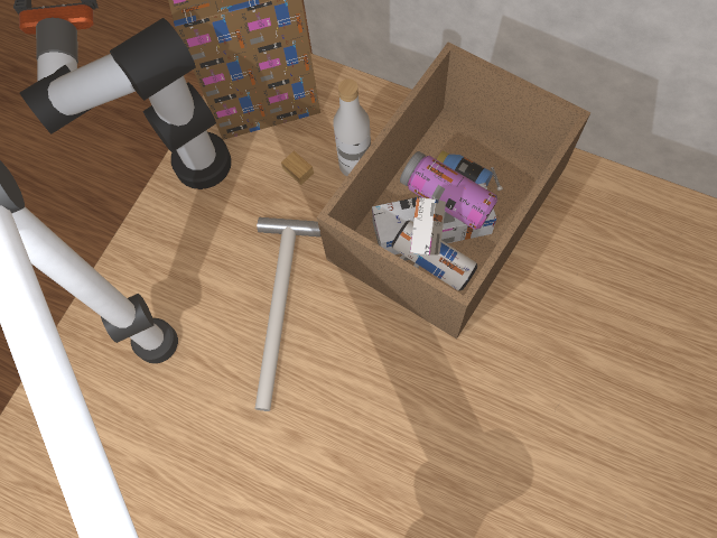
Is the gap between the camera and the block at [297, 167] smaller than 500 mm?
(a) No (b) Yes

a

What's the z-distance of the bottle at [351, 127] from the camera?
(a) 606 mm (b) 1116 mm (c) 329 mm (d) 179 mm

b

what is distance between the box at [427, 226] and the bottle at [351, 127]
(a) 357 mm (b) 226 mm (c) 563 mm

b

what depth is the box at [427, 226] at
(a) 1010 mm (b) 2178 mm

a

